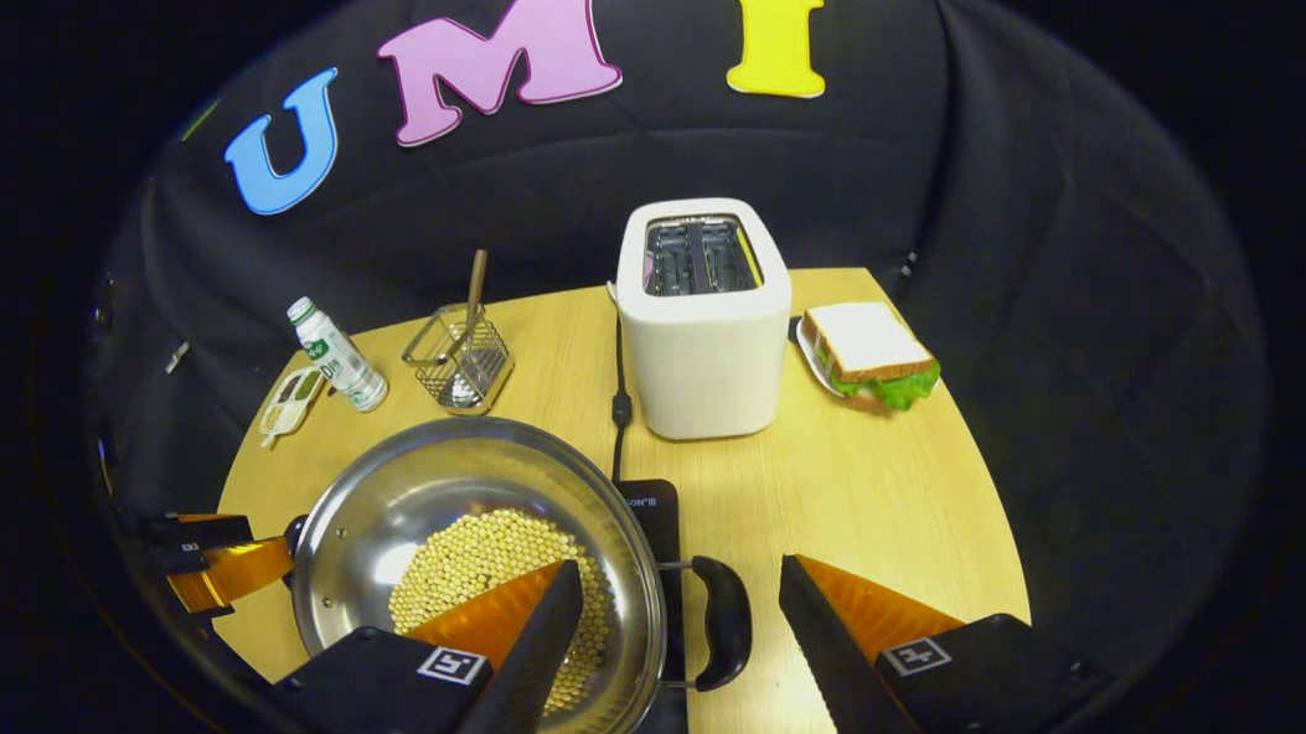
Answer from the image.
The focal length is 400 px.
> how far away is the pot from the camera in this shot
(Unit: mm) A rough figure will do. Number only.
258
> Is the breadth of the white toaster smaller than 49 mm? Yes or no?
no
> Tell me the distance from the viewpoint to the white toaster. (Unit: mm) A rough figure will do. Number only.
282
